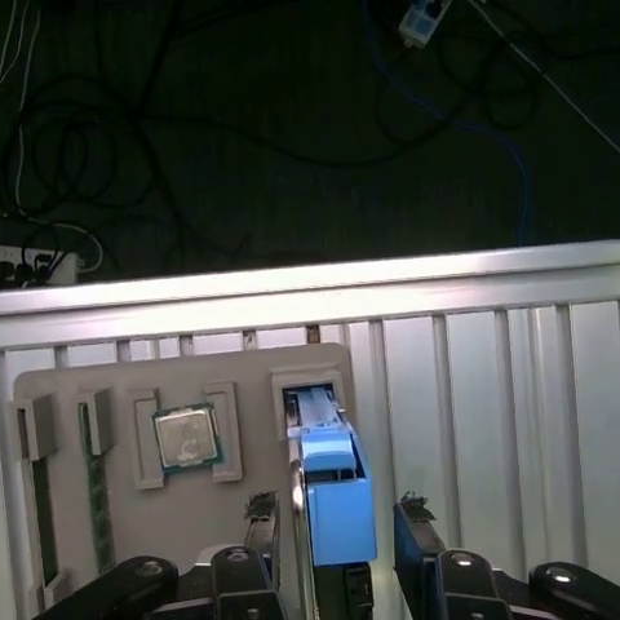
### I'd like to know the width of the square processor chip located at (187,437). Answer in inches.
1.4 in, roughly.

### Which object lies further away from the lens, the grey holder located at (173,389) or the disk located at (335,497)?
The grey holder sits farther back.

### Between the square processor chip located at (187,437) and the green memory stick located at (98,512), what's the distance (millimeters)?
approx 67 mm

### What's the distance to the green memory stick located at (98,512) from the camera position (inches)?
Estimated at 11.7 in.

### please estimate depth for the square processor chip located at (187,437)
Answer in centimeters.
I'd say 30.1 cm.

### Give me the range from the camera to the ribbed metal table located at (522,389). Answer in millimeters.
It's 321 mm away.

